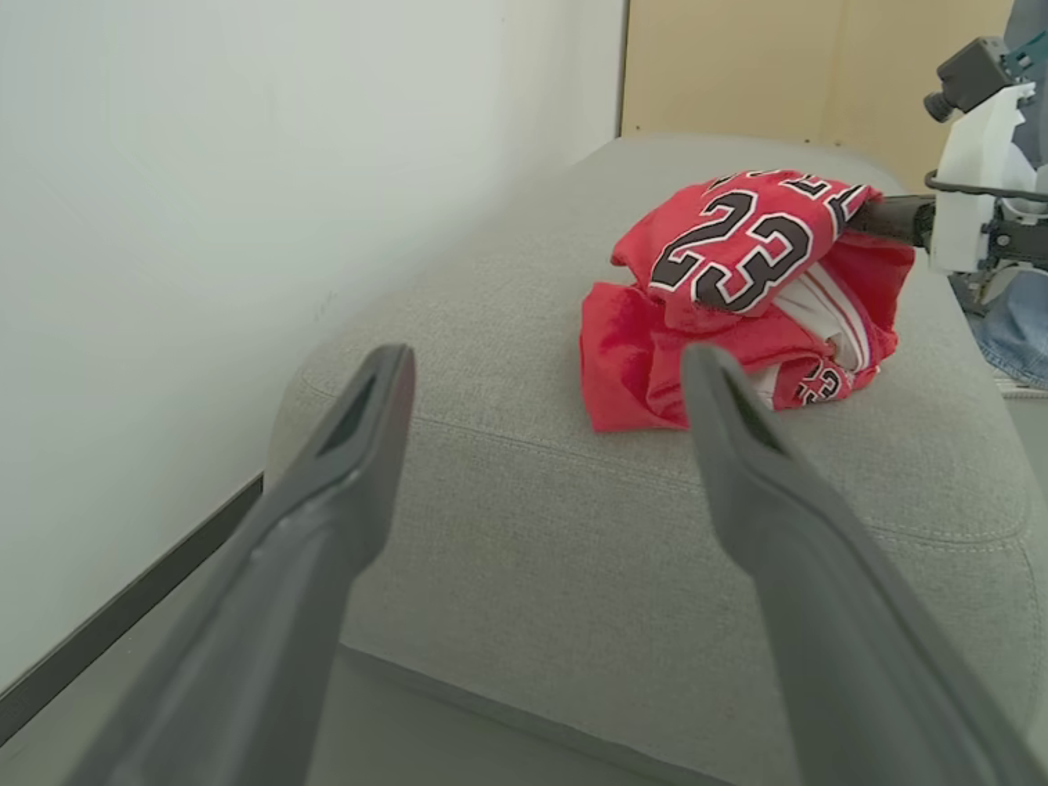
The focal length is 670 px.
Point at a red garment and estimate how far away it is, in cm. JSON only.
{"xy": [760, 282], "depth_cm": 38.9}
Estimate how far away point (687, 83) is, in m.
2.007
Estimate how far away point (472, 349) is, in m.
0.518
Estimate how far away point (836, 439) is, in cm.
42.9
